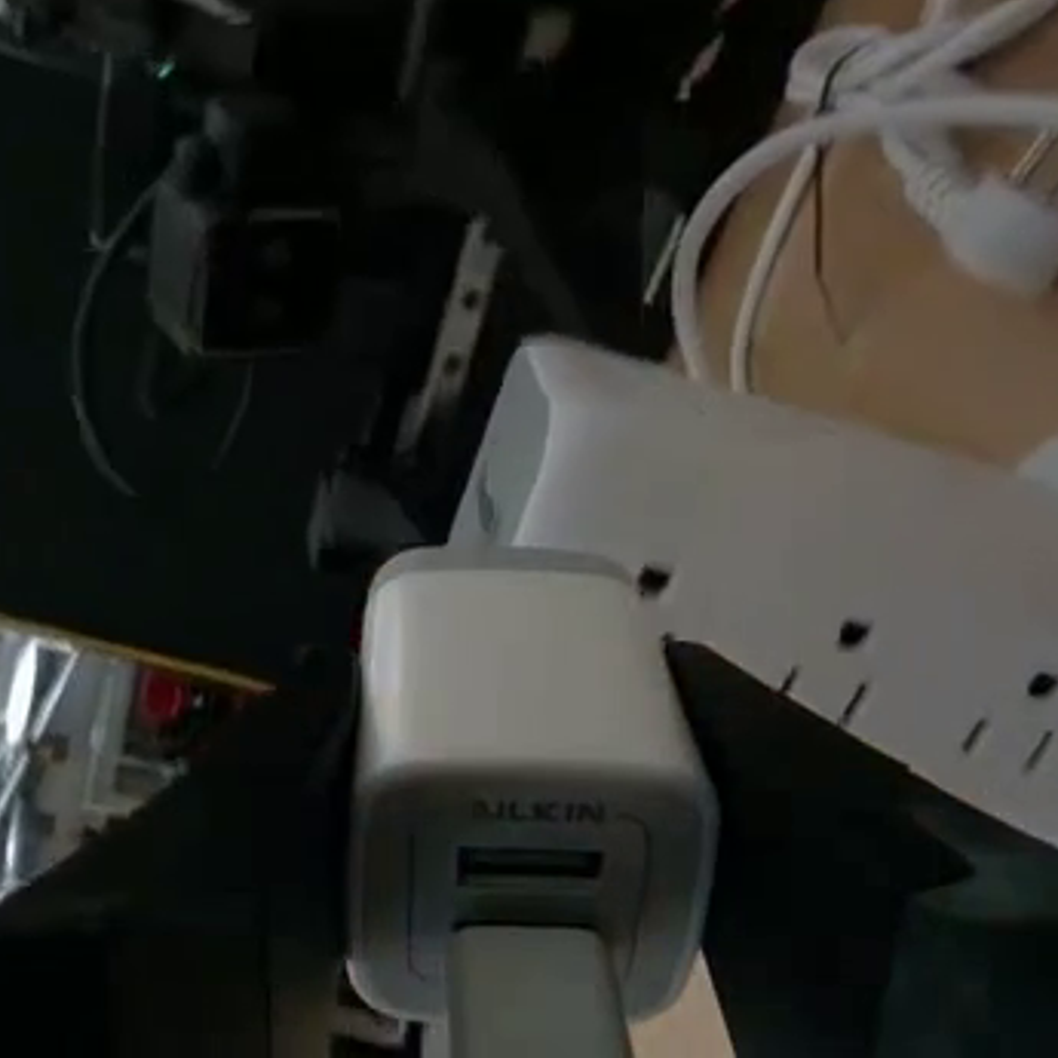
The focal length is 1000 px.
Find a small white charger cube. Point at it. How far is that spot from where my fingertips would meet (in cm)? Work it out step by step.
Where the fingertips would meet: at (497, 689), depth ≈ 11.0 cm
Small white charger cube: at (529, 734), depth ≈ 7.8 cm
Forward = object depth - fingertip depth = 7.8 - 11.0 = -3.2 cm
Right of the fingertips ≈ 0.0 cm
Down from the fingertips ≈ -0.2 cm
Distance = √(forward² + right² + down²) = √((-3.2)² + 0.0² + (-0.2)²) = 3.2 cm
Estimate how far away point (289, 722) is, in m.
0.084
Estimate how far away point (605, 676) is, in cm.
8.5
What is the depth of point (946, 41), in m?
0.290
